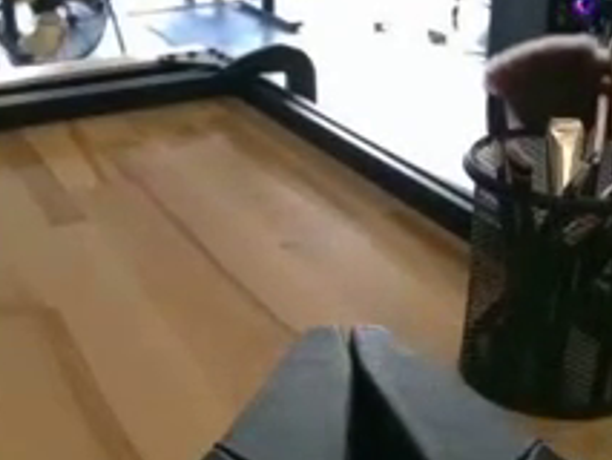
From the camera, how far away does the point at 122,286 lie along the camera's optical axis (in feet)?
1.622

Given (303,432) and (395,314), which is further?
(395,314)

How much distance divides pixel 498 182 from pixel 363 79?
351.6 centimetres

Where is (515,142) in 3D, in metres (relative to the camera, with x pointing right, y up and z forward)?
(0.092, 0.039, 0.414)

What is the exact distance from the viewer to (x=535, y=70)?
0.407 meters

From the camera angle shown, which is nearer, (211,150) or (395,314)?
(395,314)

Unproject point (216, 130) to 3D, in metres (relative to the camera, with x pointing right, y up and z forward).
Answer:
(-0.070, 0.078, 0.728)

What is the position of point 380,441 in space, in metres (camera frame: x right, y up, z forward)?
(0.007, -0.019, 0.086)

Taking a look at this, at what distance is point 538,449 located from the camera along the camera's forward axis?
0.250 feet

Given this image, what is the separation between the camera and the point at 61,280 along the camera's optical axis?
50.1cm

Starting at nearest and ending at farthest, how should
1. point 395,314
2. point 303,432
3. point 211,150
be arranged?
point 303,432
point 395,314
point 211,150

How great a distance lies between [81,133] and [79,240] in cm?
19.9

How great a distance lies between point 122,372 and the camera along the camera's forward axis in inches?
16.56

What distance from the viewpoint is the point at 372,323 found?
18.14 inches

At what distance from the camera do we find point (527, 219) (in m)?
0.362

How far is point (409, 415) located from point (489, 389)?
13.00 inches

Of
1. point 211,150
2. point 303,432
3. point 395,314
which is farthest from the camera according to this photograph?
point 211,150

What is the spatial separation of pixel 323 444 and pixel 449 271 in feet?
1.445

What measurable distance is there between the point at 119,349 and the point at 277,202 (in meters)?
0.186

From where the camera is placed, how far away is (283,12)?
4.776 meters

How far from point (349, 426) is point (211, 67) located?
761mm

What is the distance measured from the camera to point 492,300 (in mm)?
394
